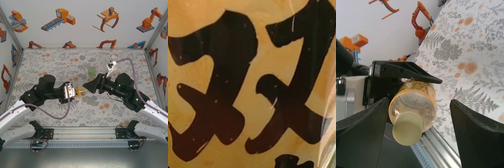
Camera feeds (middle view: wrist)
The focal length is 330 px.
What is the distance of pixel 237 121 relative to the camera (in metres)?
0.061

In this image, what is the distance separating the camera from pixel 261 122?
61mm

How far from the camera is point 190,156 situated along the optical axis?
6.7cm

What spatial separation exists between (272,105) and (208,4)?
21mm

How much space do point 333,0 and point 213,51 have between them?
0.073ft

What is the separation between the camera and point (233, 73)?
0.188 feet

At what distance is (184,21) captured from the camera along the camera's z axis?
5.5cm

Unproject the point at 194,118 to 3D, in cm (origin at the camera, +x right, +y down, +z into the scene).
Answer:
(-1.1, 0.7, 6.2)

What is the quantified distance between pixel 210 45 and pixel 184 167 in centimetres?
2.8

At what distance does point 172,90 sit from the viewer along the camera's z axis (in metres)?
0.061

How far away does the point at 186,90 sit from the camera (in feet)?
0.198

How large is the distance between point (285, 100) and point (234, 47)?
0.045ft

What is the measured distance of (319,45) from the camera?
0.058m

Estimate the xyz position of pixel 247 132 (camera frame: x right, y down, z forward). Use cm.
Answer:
(-0.1, 0.9, 6.2)

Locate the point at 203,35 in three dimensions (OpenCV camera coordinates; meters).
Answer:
(-0.008, -0.008, 0.055)

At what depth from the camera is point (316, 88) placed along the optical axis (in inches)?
2.39

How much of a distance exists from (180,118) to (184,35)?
17 mm
